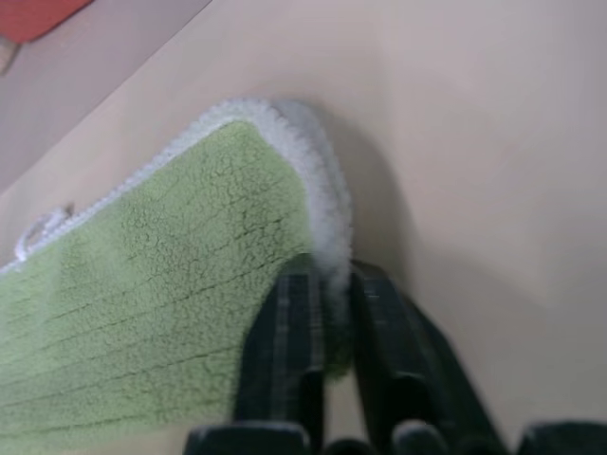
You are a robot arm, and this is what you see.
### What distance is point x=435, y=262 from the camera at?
It's about 4.1 inches away.

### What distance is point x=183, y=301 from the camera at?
It's about 4.6 inches away.

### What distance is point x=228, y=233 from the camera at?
It's about 4.5 inches away.

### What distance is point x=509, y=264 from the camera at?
It's about 3.8 inches away.

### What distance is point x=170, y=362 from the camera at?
It's about 4.5 inches away.

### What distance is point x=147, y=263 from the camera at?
It's about 5.3 inches away.

